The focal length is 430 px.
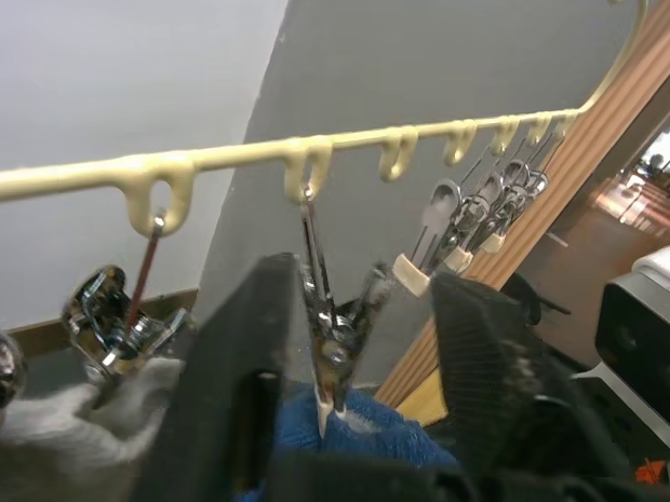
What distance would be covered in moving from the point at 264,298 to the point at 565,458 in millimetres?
56

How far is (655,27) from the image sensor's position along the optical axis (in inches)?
14.00

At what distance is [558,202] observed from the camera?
451 mm

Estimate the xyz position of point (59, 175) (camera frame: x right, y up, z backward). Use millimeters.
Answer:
(-57, 16, -87)

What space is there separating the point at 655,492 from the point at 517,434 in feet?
0.057

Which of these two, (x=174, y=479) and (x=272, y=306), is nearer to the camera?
(x=174, y=479)

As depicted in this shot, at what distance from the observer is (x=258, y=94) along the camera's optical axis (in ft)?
3.069

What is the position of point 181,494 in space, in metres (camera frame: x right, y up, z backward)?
(-0.019, -0.030, -0.052)

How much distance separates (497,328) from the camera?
78mm

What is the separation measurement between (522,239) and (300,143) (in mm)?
451

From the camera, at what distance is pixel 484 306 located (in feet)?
0.276

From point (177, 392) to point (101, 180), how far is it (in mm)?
54

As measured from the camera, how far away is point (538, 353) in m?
0.072

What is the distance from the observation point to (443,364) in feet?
0.290

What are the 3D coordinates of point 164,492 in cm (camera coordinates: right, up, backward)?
(-2.1, -3.0, -5.2)

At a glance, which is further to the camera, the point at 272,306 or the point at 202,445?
the point at 272,306

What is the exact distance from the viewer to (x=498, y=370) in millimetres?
71

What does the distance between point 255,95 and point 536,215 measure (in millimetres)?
689

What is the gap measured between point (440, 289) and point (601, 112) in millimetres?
410

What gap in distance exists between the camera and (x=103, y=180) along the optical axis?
0.092 m

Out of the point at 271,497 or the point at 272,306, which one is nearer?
the point at 271,497
